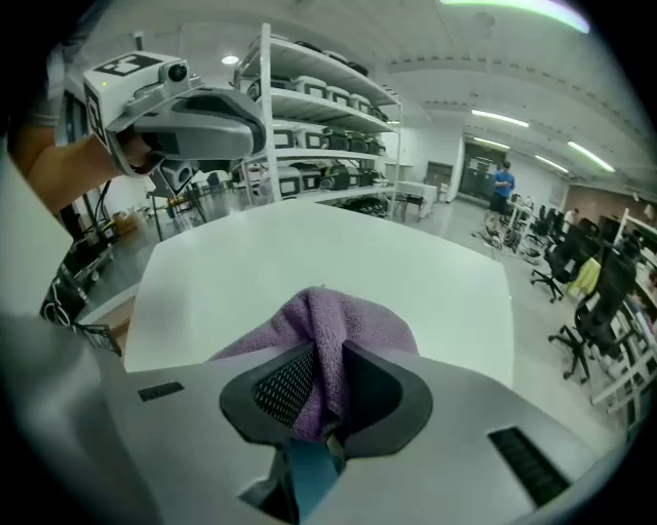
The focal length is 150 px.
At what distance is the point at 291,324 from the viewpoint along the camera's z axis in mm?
109

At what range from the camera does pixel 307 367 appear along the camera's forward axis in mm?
87

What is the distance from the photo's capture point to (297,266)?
24.5 centimetres

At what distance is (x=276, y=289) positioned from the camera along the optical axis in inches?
8.00

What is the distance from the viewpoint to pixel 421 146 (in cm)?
387.0

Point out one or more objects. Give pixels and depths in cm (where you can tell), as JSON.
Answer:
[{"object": "notebook", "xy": [311, 473]}, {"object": "cloth", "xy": [334, 329], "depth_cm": 10.2}]

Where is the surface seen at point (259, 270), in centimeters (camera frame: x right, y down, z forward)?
(-11.4, 1.2, 23.8)

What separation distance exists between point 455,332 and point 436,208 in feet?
15.055

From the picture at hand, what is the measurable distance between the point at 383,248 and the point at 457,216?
4.260m

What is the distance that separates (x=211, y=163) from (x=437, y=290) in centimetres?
32.6

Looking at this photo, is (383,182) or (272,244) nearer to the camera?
(272,244)

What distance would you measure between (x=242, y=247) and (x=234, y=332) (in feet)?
0.676

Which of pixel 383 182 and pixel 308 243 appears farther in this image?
pixel 383 182

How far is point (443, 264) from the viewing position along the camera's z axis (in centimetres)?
23.6

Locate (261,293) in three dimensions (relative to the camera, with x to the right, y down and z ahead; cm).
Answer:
(-9.2, 4.2, 19.6)

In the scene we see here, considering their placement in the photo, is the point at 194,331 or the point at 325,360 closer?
the point at 325,360

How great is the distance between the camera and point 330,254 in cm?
26.8

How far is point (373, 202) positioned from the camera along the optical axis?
2.198 m
